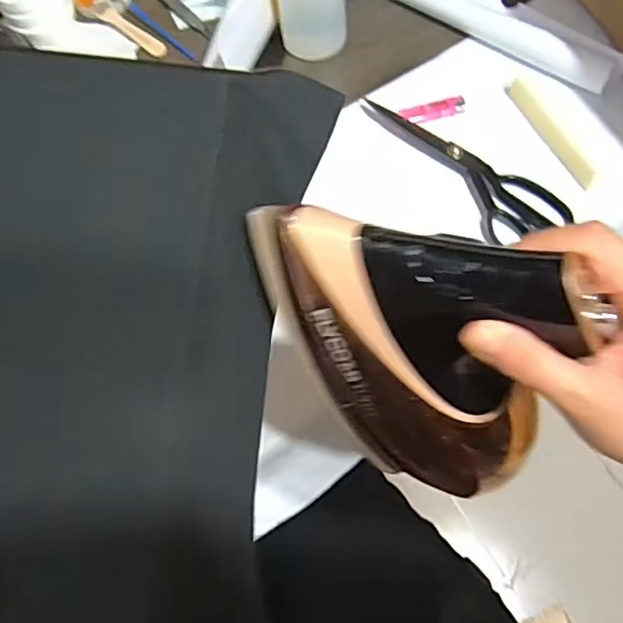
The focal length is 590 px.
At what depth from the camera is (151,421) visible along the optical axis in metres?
0.281

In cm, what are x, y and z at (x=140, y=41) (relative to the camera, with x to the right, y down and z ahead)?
(-20.2, -32.4, 69.9)

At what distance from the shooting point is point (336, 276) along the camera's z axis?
0.253 m

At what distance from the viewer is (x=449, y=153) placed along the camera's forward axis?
23.33 inches

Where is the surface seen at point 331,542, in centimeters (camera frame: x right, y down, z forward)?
(2.0, 20.5, 54.9)

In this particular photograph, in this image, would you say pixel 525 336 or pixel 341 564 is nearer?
pixel 525 336

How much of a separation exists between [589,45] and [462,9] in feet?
0.513

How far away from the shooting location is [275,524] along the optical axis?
54.0 centimetres

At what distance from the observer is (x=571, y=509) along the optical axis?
117.8 cm

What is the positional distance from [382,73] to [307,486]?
460mm

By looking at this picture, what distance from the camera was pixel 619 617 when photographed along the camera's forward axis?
111.1cm

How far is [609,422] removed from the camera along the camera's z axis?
25.1 centimetres

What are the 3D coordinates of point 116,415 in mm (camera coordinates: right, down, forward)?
(-88, 46, 281)

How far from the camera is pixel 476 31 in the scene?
0.675 m

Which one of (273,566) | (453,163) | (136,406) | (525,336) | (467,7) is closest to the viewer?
(525,336)

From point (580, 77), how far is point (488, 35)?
0.121 metres

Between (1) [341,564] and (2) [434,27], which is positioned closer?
(1) [341,564]

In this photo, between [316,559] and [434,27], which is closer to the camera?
[316,559]

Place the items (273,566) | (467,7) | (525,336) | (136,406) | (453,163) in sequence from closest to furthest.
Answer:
1. (525,336)
2. (136,406)
3. (273,566)
4. (453,163)
5. (467,7)

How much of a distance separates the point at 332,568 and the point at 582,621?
2.892ft

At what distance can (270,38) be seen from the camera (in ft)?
2.206

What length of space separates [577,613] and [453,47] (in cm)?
108.7

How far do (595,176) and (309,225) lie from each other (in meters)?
0.440
